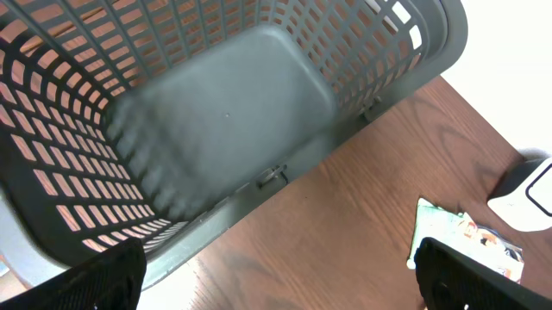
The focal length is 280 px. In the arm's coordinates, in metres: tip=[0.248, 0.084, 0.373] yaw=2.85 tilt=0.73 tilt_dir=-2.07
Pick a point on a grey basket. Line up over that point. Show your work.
Grey basket: pixel (181, 102)
Where the gripper would land: (234, 232)
Offset right in the picture: about -0.103 m
Offset up in the picture: about 0.222 m
Picture right, in the arm's axes = (cos(yaw), sin(yaw)) = (cos(2.85), sin(2.85)) = (-0.958, 0.287)
Picture up, in the arm's axes = (-sin(yaw), cos(yaw)) = (-0.287, -0.958)
Move = offset right * picture right + offset up * picture up = -0.103 * (-0.958, 0.287) + 0.222 * (-0.287, -0.958) = (0.035, -0.242) m
Target = tip + move = (0.248, 0.084) + (0.035, -0.242) = (0.283, -0.158) m
Distance to move = sqrt(0.035^2 + (-0.242)^2) = 0.245 m
Lined up already (within 0.02 m)? 0.245 >= 0.02, so no
